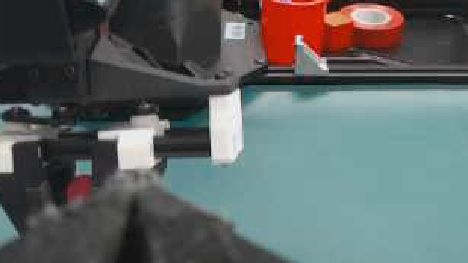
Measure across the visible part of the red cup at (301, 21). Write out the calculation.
Physical size ≈ 5.6 cm
Edge pixels: (261, 21), (324, 21)
Size in pixels = 324 − 261 = 63 px
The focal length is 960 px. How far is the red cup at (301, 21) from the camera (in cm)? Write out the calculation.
Depth = focal length × physical size ÷ size in pixels = 960 × 5.6 ÷ 63 = 85.3 cm
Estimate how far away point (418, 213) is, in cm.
65.7
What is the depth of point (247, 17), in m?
0.945
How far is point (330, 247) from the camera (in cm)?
62.5
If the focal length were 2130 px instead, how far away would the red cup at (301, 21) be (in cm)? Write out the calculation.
Depth = focal length × physical size ÷ size in pixels = 2130 × 5.6 ÷ 63 = 189.3 cm
